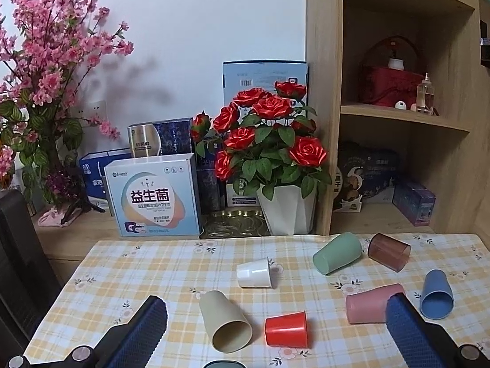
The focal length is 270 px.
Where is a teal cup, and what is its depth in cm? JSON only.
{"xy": [343, 248], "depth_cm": 59.4}
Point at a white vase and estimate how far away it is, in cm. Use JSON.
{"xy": [289, 214], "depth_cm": 69.1}
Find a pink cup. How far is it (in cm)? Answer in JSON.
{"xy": [368, 306], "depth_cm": 44.0}
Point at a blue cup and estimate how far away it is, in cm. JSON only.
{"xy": [434, 310], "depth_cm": 46.8}
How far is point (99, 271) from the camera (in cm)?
57.6
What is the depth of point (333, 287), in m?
0.558
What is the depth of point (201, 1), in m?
0.697
